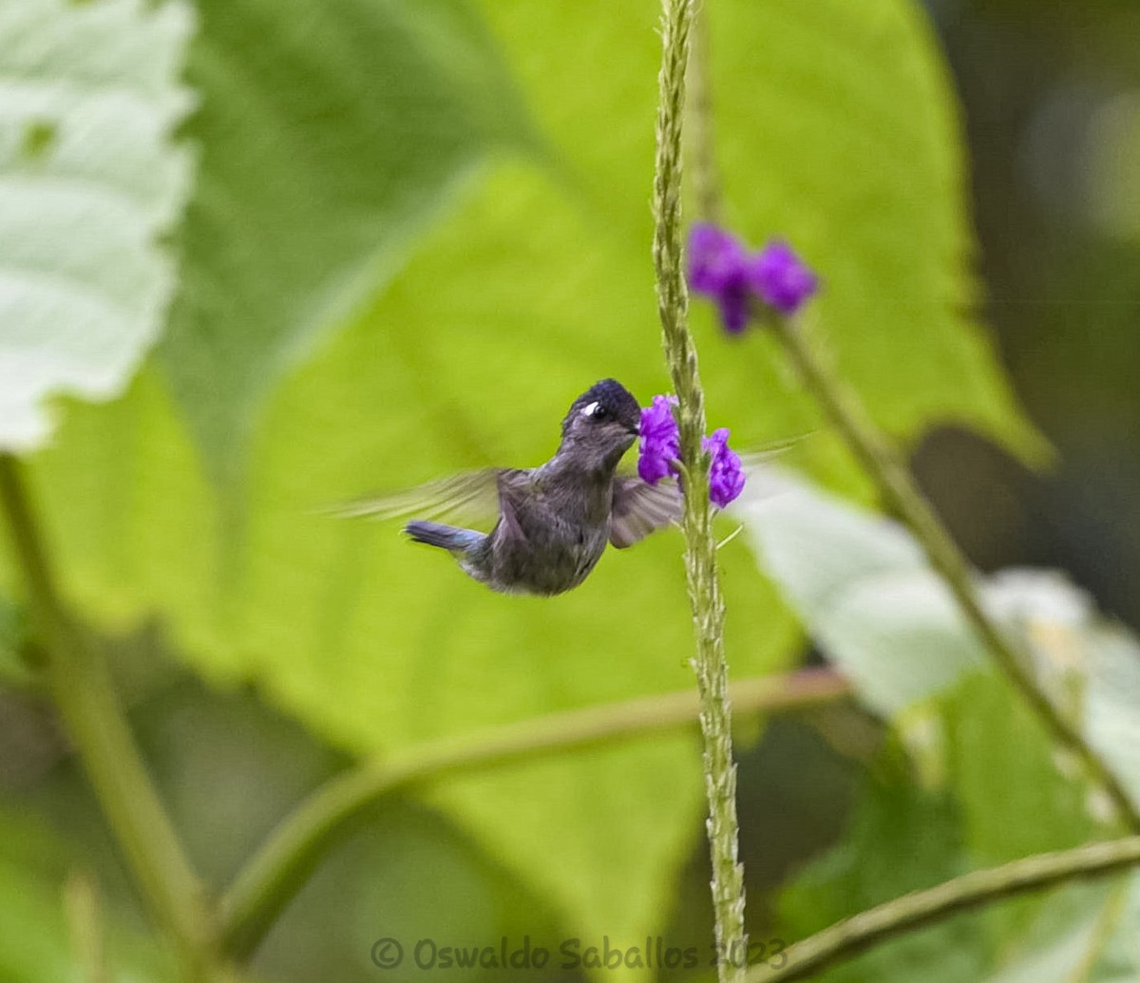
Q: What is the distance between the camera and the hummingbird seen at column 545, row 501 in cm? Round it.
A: 44
